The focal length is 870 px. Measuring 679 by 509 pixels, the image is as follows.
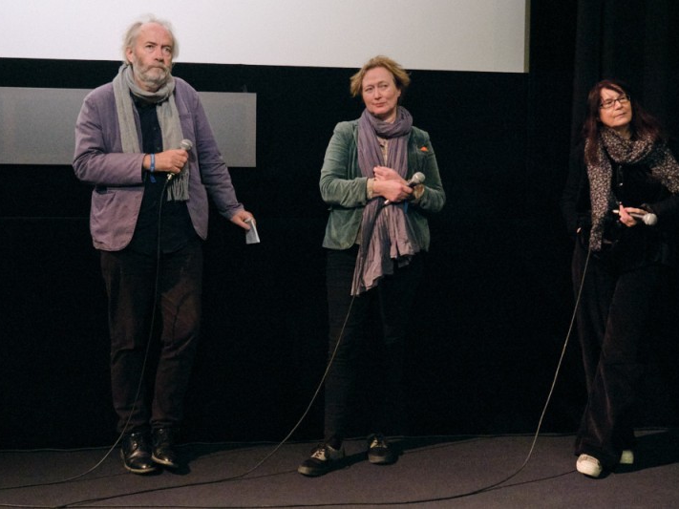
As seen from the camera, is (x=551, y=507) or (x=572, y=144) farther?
(x=572, y=144)

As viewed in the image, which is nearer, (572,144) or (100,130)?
(100,130)

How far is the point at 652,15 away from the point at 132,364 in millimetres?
2468

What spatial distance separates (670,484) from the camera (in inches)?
113

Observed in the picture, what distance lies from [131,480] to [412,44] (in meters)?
1.91

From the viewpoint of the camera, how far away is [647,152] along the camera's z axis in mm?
2923

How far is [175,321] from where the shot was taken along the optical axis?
9.75 ft

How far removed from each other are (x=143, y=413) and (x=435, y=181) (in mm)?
1294

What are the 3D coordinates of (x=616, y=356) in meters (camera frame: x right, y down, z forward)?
(0.96, 0.35, 2.98)

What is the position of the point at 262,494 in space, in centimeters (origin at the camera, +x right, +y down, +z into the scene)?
(-25, 76, 276)

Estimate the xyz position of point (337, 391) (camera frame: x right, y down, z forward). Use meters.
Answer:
(-0.01, 0.47, 2.98)

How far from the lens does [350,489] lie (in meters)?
2.80

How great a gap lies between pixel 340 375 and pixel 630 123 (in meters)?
1.34

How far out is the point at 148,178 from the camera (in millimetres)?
2842

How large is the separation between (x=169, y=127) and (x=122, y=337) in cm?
72

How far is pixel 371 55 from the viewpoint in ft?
11.0

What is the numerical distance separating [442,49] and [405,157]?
0.65 metres

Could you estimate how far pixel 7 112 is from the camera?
3236 mm

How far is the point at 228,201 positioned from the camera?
3027 millimetres

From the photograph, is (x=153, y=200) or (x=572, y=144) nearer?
(x=153, y=200)

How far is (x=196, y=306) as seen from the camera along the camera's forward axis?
2.96 metres
